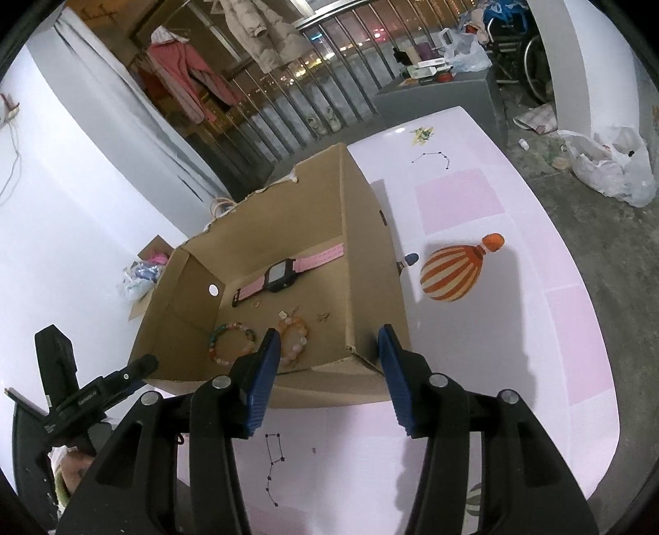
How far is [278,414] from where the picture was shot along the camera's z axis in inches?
8.66

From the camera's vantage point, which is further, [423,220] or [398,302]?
[423,220]

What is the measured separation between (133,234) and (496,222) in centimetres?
172.5

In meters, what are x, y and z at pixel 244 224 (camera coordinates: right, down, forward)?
(-0.109, -0.065, 0.320)

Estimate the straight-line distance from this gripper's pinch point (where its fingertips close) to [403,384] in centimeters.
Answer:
5.8

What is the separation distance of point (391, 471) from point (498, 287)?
6.74 inches

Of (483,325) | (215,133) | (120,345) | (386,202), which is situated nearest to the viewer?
(483,325)

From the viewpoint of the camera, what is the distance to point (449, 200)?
0.26 metres

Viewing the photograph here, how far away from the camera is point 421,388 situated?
0.240 feet

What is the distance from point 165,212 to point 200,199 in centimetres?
27.9

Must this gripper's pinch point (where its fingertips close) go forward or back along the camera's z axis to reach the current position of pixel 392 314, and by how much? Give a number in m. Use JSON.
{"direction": "forward", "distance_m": 0.041}

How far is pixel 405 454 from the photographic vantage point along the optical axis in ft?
0.47

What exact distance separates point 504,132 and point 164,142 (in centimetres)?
173.7

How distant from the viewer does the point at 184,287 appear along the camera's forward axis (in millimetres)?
344

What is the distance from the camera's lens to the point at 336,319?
25.8cm

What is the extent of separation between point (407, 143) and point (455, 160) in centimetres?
11.7

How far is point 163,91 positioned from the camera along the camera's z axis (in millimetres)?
1233

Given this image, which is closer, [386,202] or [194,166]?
[386,202]

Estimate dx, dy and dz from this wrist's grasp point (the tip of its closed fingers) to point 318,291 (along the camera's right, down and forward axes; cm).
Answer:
(-0.9, -1.5, 16.4)

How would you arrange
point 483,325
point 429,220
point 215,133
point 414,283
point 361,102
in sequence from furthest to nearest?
point 215,133 > point 361,102 > point 429,220 > point 414,283 > point 483,325

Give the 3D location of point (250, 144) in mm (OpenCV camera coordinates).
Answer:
(-748, -1270, 2186)

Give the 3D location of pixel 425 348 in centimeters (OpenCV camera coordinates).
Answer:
(8.0, 6.1, 18.8)

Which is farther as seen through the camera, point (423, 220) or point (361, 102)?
point (361, 102)

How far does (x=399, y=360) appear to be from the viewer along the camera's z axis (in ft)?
0.29

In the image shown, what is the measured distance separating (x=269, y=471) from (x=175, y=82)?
203.5cm

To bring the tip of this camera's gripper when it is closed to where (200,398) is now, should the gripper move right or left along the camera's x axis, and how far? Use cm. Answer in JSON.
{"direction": "left", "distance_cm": 4.1}

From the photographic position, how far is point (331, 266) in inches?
12.05
